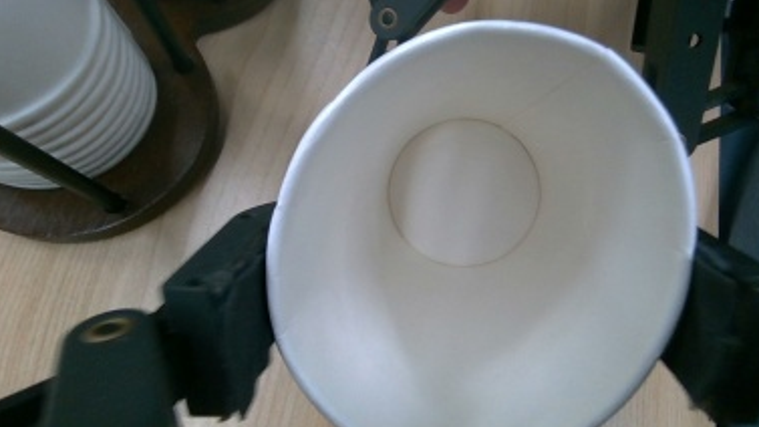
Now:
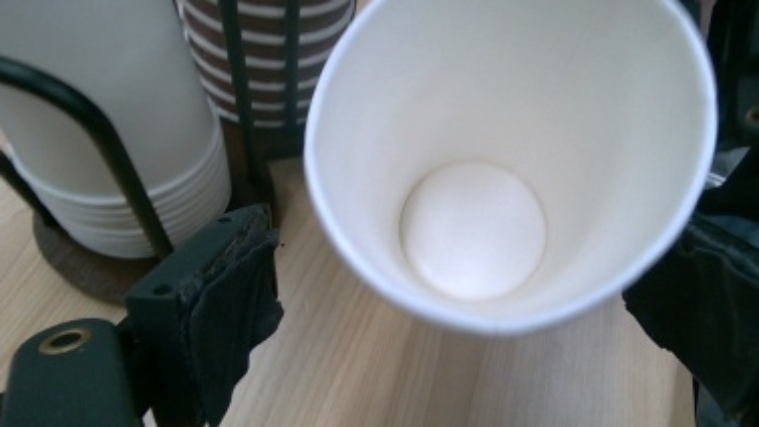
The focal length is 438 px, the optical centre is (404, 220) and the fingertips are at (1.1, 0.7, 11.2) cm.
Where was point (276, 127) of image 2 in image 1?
out of view
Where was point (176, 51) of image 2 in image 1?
out of view
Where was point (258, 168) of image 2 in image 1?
[184, 54]
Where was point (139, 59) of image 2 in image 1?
out of view
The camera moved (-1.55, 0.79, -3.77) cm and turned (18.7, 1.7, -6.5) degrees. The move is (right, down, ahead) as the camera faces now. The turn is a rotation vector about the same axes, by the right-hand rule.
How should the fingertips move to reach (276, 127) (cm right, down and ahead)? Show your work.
Same point in image 1: out of view, so can't triangulate
Estimated depth ≈ 24.6 cm
Right of the camera = (x - centre x) × depth / focal length = (276 - 404) × 24.6 / 438 = -7.2 cm
Down from the camera = (y - centre y) × depth / focal length = (127 - 220) × 24.6 / 438 = -5.2 cm
Offset = (right, down, depth) - fingertips = (-7.2, -5.2, 24.6) - (1.1, 0.7, 11.2) = (-8.3, -5.9, 13.4) cm
Between the fingers? no
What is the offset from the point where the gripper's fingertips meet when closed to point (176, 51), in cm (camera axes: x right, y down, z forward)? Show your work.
Same point in image 1: out of view, so can't triangulate
Estimated depth ≈ 14.8 cm
Right of the camera = (x - centre x) × depth / focal length = (176 - 404) × 14.8 / 438 = -7.7 cm
Down from the camera = (y - centre y) × depth / focal length = (51 - 220) × 14.8 / 438 = -5.7 cm
Offset = (right, down, depth) - fingertips = (-7.7, -5.7, 14.8) - (1.1, 0.7, 11.2) = (-8.8, -6.4, 3.6) cm
Between the fingers? no
